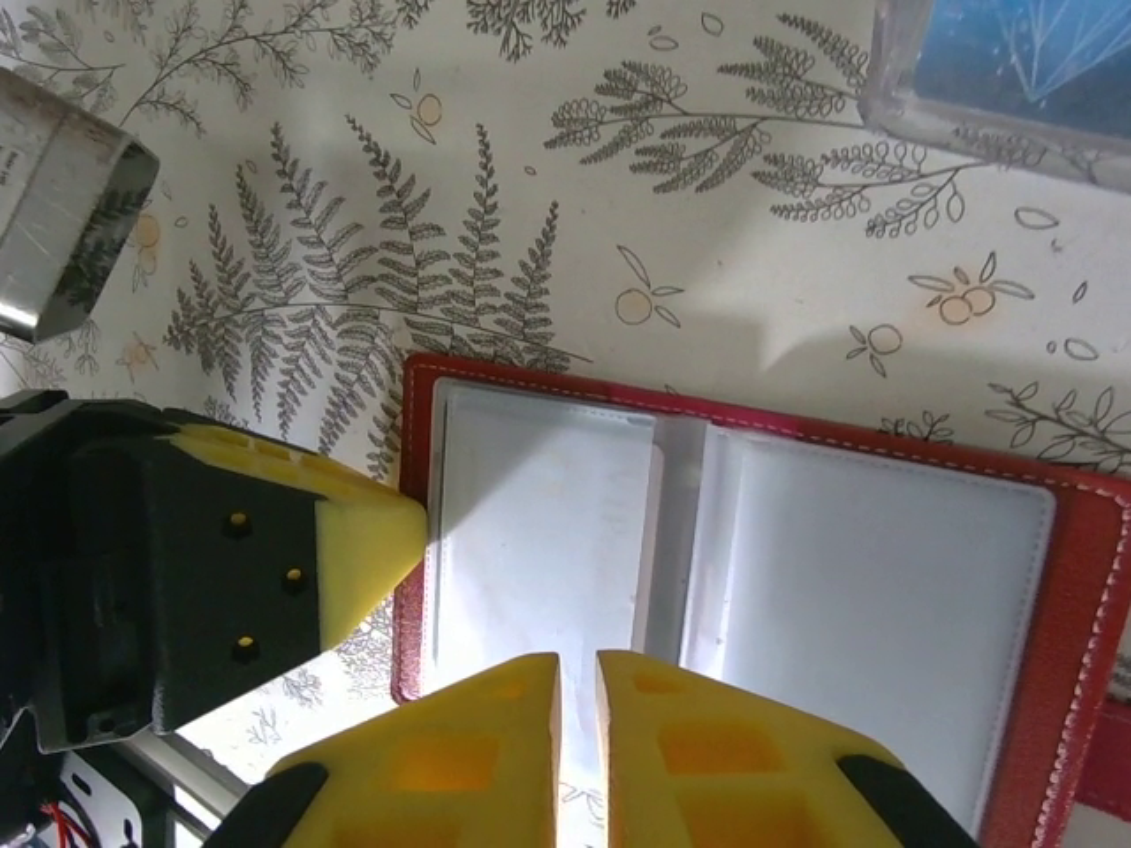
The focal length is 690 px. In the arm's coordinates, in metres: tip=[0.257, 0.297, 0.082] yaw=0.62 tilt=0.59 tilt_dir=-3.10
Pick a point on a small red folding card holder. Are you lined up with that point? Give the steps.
Small red folding card holder: pixel (1078, 617)
Going straight down, the gripper lands at: (716, 559)
Error right in the image: about 0.063 m
Error up in the image: about -0.002 m
Image right, in the arm's axes = (cos(yaw), sin(yaw)) = (cos(0.62), sin(0.62)) = (0.814, 0.581)
Image up, in the arm's axes = (-sin(yaw), cos(yaw)) = (-0.581, 0.814)
Move = error right * image right + error up * image up = 0.063 * (0.814, 0.581) + (-0.002) * (-0.581, 0.814) = (0.052, 0.035) m
Target = tip + move = (0.257, 0.297) + (0.052, 0.035) = (0.309, 0.332) m
Length of the move = sqrt(0.052^2 + 0.035^2) = 0.063 m
Lined up (within 0.02 m)? 0.063 >= 0.02, so no
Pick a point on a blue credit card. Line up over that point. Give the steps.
Blue credit card: pixel (1034, 60)
Going straight down, the gripper lands at: (716, 559)
Error right in the image: about 0.051 m
Error up in the image: about 0.087 m
Image right, in the arm's axes = (cos(yaw), sin(yaw)) = (cos(0.62), sin(0.62)) = (0.814, 0.581)
Image up, in the arm's axes = (-sin(yaw), cos(yaw)) = (-0.581, 0.814)
Move = error right * image right + error up * image up = 0.051 * (0.814, 0.581) + 0.087 * (-0.581, 0.814) = (-0.009, 0.100) m
Target = tip + move = (0.257, 0.297) + (-0.009, 0.100) = (0.248, 0.397) m
Length of the move = sqrt((-0.009)^2 + 0.100^2) = 0.100 m
Already lined up (within 0.02 m)? 0.100 >= 0.02, so no
